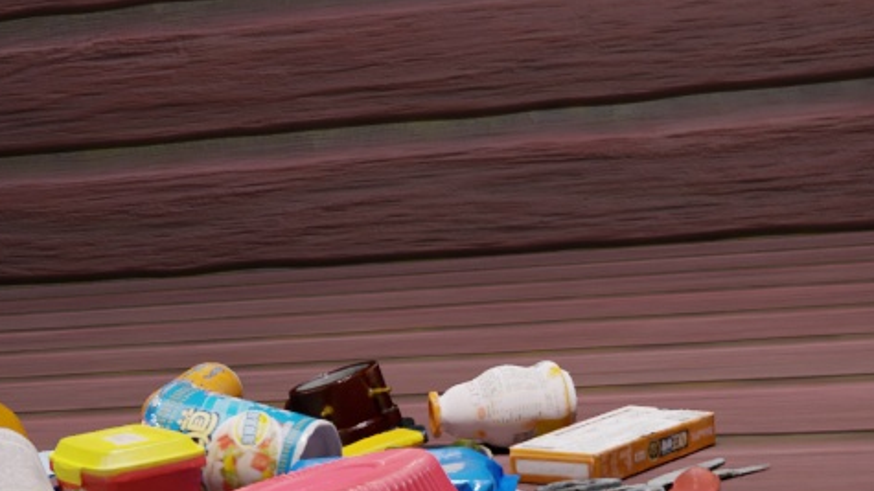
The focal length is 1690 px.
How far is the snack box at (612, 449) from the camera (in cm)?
119.4
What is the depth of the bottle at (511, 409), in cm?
127.7
